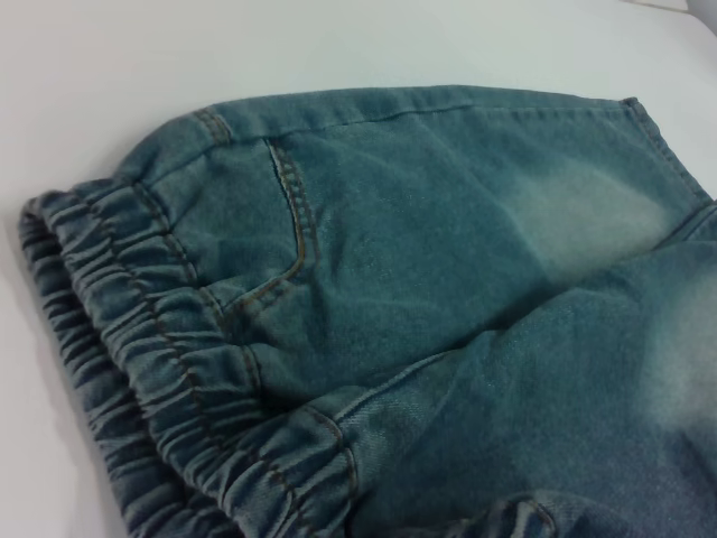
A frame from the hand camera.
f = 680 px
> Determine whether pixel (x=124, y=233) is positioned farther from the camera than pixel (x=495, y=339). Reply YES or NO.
NO
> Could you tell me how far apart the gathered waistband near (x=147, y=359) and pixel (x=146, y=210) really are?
~63 millimetres
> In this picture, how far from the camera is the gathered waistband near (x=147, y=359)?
~216 millimetres
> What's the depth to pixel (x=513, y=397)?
~293 millimetres
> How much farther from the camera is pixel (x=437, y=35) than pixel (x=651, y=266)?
~108 millimetres
